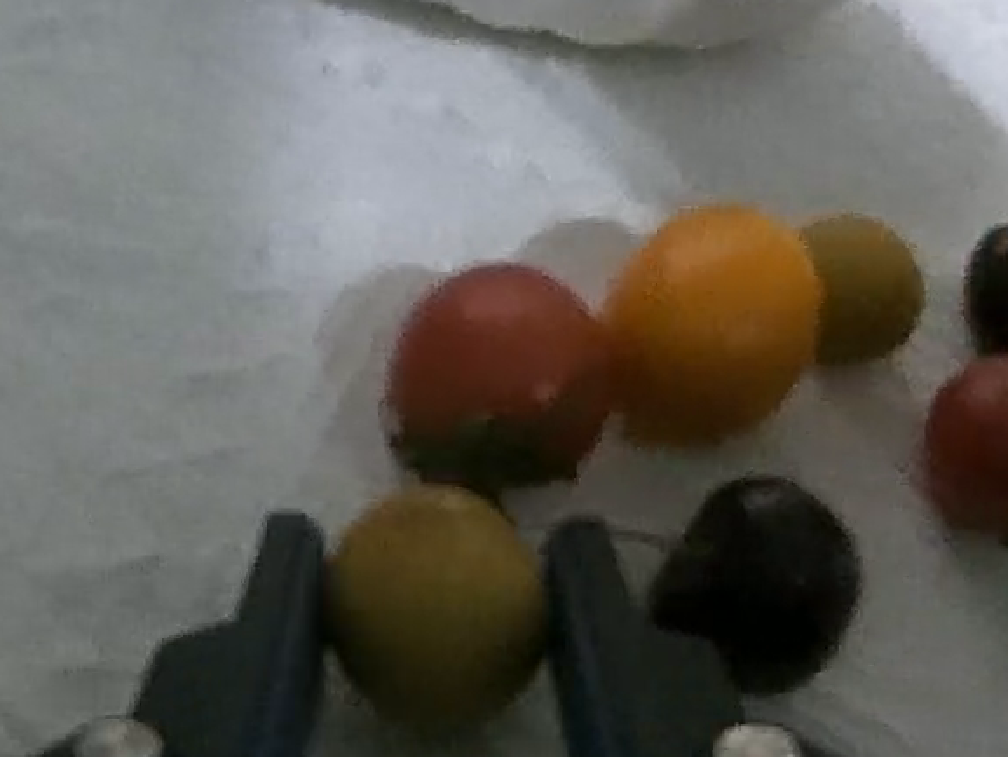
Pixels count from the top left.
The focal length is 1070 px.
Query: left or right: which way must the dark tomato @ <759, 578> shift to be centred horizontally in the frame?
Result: left
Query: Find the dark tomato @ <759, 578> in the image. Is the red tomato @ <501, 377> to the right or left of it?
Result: left
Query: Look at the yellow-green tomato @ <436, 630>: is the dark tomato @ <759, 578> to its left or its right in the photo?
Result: right
